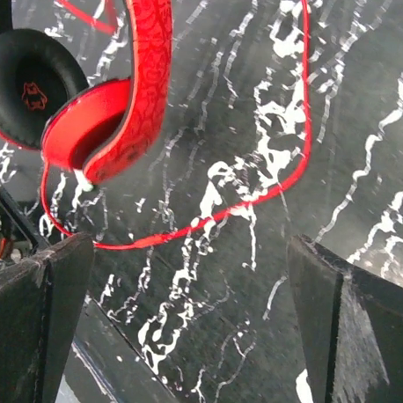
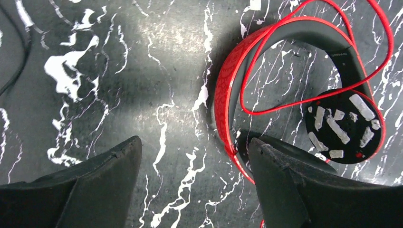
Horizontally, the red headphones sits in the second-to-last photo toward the left.
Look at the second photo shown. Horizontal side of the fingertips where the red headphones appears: right
